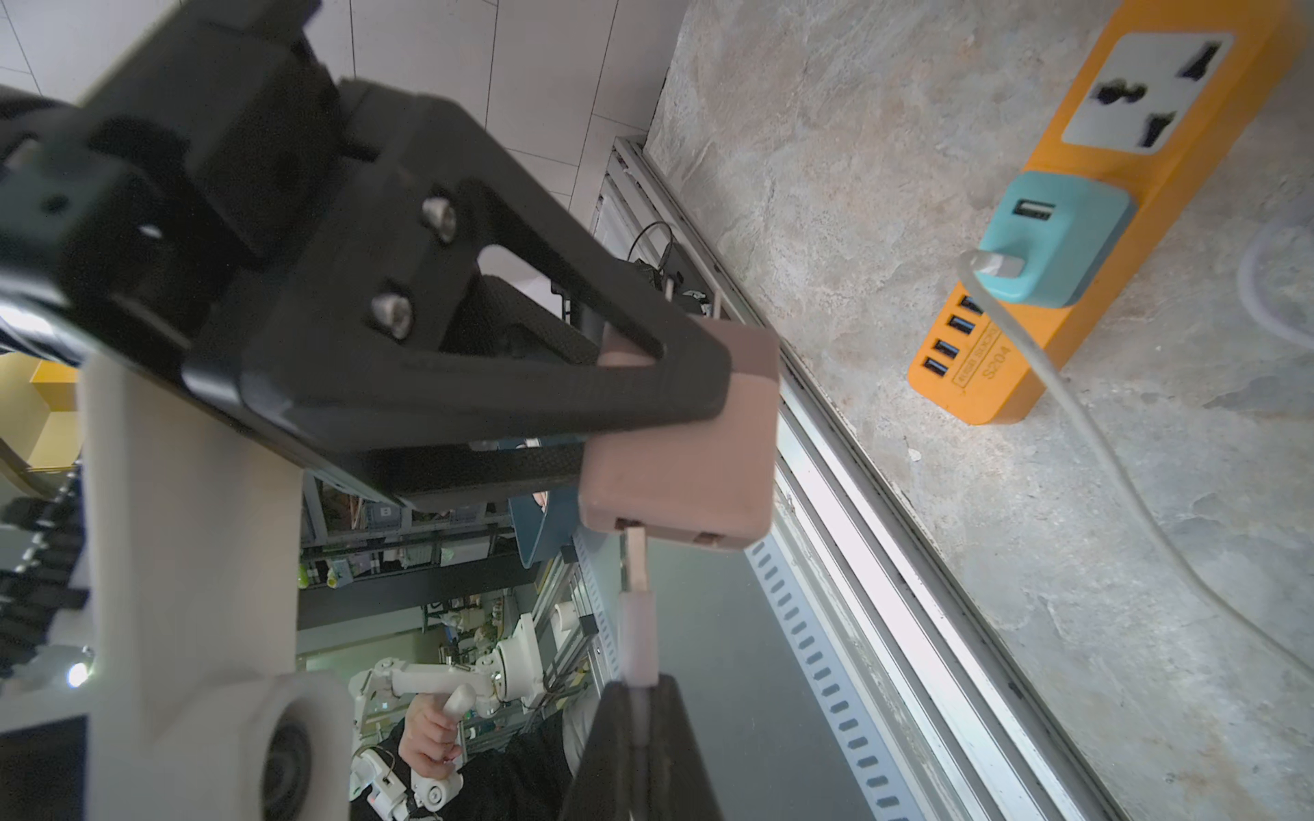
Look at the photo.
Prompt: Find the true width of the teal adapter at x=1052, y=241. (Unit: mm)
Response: 46 millimeters.

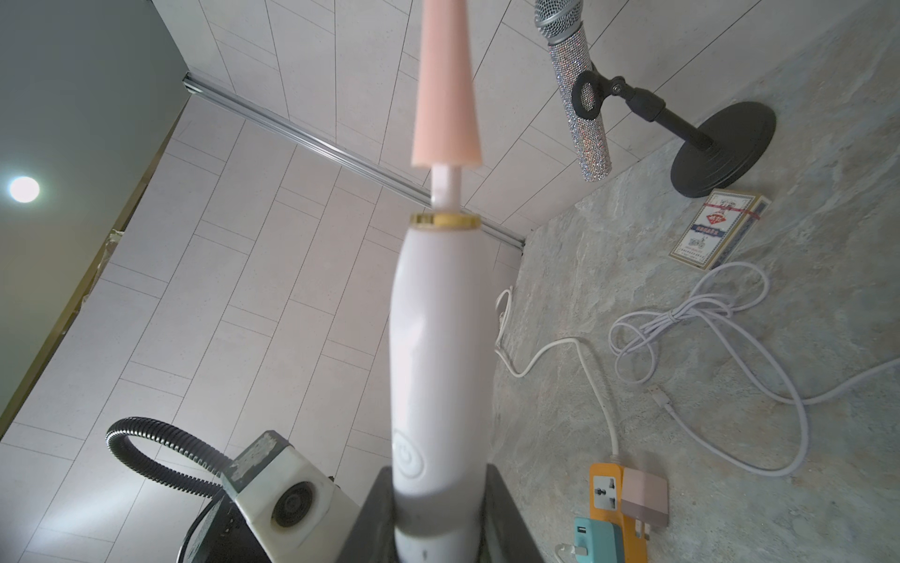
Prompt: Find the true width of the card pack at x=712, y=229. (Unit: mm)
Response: 57 millimeters.

